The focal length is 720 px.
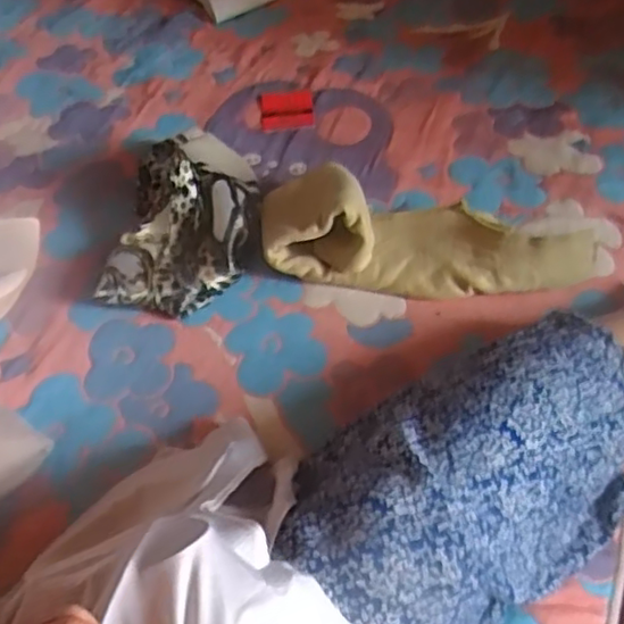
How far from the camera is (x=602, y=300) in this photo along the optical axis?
0.64 meters

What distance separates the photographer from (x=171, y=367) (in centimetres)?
58.7

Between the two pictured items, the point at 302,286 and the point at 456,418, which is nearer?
the point at 456,418

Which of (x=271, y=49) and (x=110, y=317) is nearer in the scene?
(x=110, y=317)

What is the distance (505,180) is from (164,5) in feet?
1.93

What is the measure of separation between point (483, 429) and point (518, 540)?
0.227 feet

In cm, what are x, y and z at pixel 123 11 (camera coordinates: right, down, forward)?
(-27.0, -43.0, 101.6)

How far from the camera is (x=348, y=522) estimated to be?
0.39m

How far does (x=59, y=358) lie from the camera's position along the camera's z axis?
597 millimetres

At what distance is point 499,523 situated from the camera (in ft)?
1.38

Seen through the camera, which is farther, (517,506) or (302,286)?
(302,286)

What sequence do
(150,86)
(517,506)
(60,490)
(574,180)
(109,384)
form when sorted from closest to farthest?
(517,506) < (60,490) < (109,384) < (574,180) < (150,86)

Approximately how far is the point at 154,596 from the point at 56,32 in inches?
34.50

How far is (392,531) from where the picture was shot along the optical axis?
0.38 meters

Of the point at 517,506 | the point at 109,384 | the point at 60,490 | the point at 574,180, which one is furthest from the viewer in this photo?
the point at 574,180

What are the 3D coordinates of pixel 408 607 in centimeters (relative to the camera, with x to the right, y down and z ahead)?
(4.8, 14.8, 36.0)

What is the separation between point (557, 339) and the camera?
0.52 m

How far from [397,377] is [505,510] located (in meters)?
0.17

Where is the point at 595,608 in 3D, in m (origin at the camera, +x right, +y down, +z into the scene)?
(0.181, 0.190, 0.464)

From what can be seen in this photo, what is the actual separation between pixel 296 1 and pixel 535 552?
2.682 ft

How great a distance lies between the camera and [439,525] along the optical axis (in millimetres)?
385

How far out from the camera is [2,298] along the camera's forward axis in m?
0.61

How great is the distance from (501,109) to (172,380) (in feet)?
1.62
